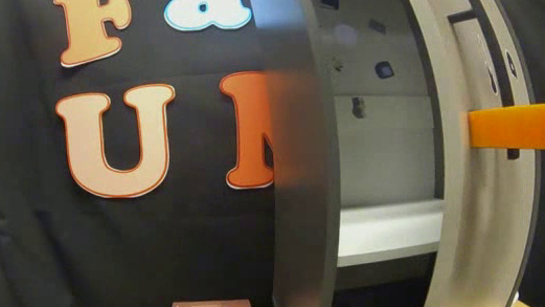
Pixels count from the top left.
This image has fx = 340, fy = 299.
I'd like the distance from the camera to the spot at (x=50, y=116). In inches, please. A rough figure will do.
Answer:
30 in
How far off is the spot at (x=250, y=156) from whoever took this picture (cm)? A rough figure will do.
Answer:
82 cm
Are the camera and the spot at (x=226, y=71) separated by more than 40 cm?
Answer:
yes
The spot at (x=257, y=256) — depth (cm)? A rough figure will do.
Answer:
82 cm
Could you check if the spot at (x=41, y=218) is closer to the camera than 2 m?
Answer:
yes
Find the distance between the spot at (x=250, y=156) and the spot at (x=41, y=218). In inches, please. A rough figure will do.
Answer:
25 in
